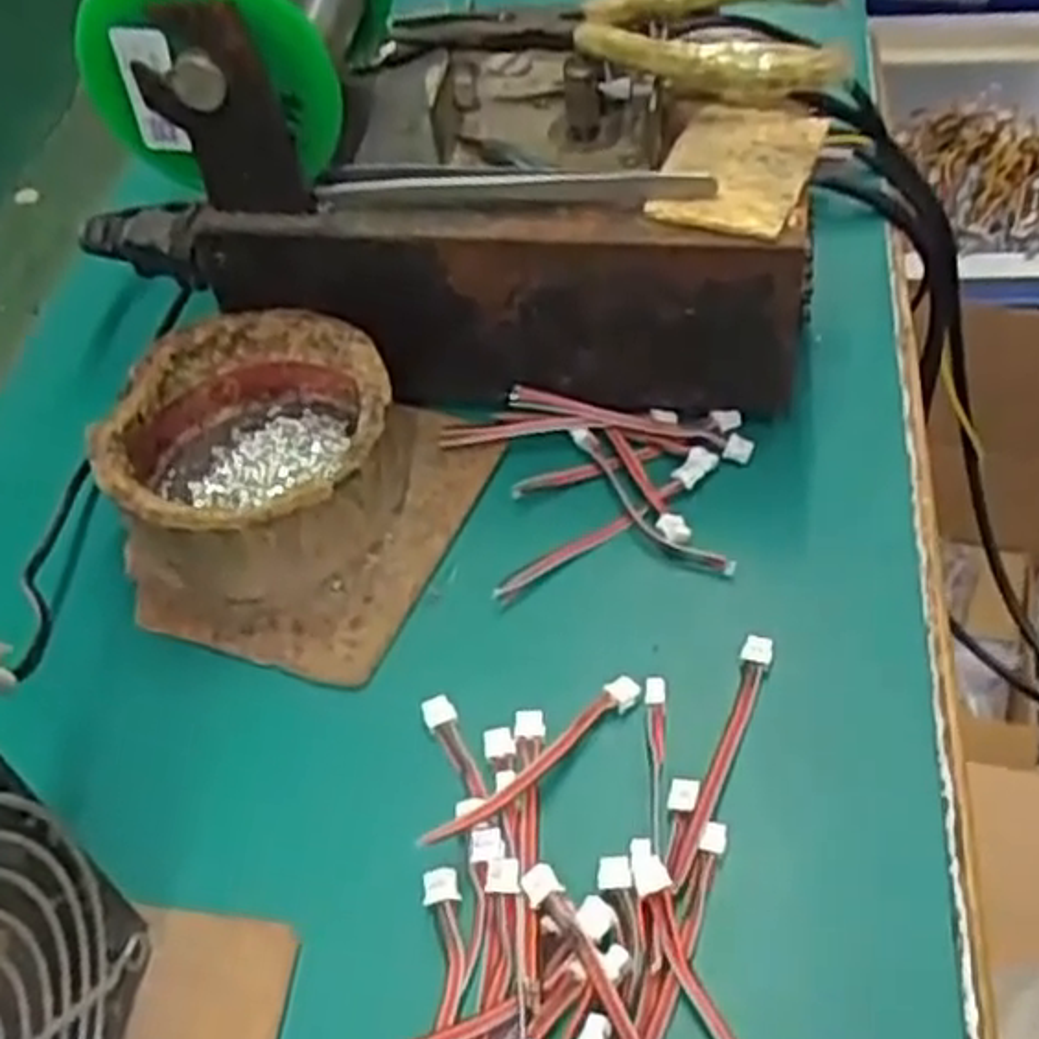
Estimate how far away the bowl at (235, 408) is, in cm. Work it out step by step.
Edges: (91, 432), (382, 432)
Real size ≈ 8.6 cm
Size in the image = 382 − 91 = 291 px
Focal length ≈ 1190 px
Depth = focal length × real size ÷ size in the image = 1190 × 8.6 ÷ 291 = 35.2 cm
